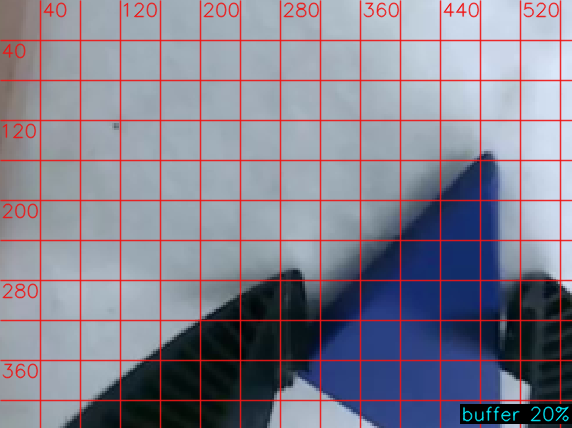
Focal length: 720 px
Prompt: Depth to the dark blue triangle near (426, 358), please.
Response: The range from the camera to the dark blue triangle near (426, 358) is 11.3 cm.

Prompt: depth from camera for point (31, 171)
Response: Relative to the camera, point (31, 171) sits at a depth of 11.1 cm.

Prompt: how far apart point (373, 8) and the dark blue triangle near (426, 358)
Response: The vector from point (373, 8) to the dark blue triangle near (426, 358) has a length of 5.5 cm.

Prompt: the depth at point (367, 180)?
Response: The camera depth at point (367, 180) is 10.6 cm.

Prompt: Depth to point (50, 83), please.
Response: The distance from the camera to point (50, 83) is 10.3 cm.

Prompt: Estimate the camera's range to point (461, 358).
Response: The camera sees point (461, 358) at a depth of 11.3 cm.

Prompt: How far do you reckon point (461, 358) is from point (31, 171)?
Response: Point (461, 358) and point (31, 171) are 7.2 cm apart.

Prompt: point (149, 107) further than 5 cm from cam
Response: Yes.

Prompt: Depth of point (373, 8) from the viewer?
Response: Point (373, 8) appears at a camera distance of 9.3 cm.

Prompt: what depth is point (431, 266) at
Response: Point (431, 266) has a depth from the camera of 10.4 cm.

